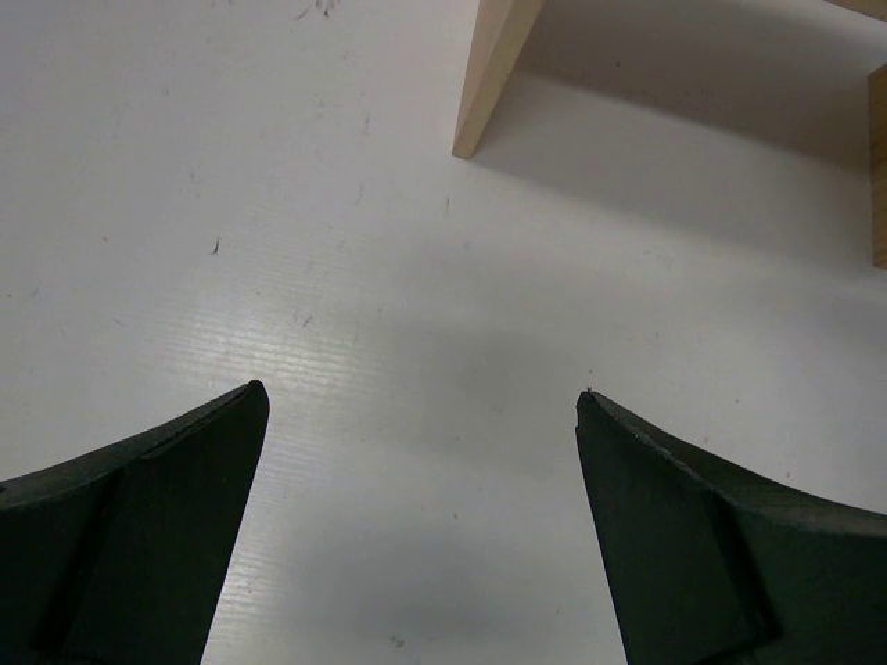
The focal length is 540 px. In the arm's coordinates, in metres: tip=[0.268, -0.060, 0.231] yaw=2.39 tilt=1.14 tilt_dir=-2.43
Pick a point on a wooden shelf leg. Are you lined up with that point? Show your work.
Wooden shelf leg: pixel (503, 27)
Going straight down, the gripper lands at: (360, 440)
Offset right in the image ≈ 0.055 m
Offset up in the image ≈ 0.210 m
Image right, in the arm's axes = (cos(yaw), sin(yaw)) = (cos(2.39), sin(2.39)) = (-0.731, 0.683)
Image up, in the arm's axes = (-sin(yaw), cos(yaw)) = (-0.683, -0.731)
Move = offset right × image right + offset up × image up = 0.055 × (-0.731, 0.683) + 0.210 × (-0.683, -0.731) = (-0.184, -0.116) m
Goal = tip + move = (0.268, -0.060) + (-0.184, -0.116) = (0.084, -0.176) m
Distance to move = √((-0.184)² + (-0.116)²) = 0.218 m
Lined up (within 0.02 m)? 0.218 ≥ 0.02, so no
